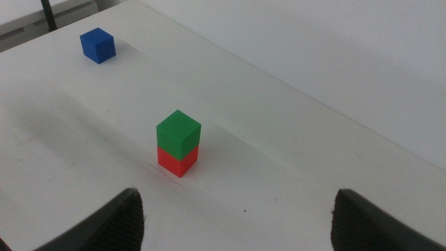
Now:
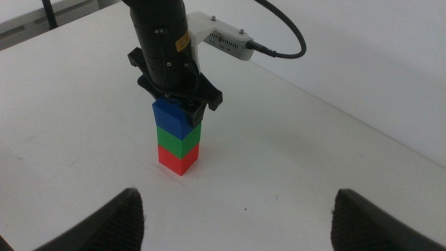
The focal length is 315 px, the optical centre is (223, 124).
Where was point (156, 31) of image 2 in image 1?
moved
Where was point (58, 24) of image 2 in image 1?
[57, 26]
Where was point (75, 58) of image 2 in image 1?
[75, 60]
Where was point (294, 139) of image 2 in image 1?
[293, 140]
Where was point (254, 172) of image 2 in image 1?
[253, 174]
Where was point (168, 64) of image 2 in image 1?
moved
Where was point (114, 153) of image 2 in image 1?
[113, 155]
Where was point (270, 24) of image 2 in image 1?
[268, 27]
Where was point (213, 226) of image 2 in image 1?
[212, 227]
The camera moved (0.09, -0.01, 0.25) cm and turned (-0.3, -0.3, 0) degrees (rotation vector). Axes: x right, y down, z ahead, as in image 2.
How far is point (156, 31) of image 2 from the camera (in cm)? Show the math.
Same point in image 1: it moved, so can't triangulate
Depth: about 28.3 cm
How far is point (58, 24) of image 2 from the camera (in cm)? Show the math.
Same point in image 1: (57, 26)
Lens distortion: small
Corrected for the turn = (57, 26) rotated by (0.3, 0.3, 0) degrees = (59, 24)
Shift in x = 59 - 58 = 1 px, too small to triangulate
Depth: about 83.9 cm
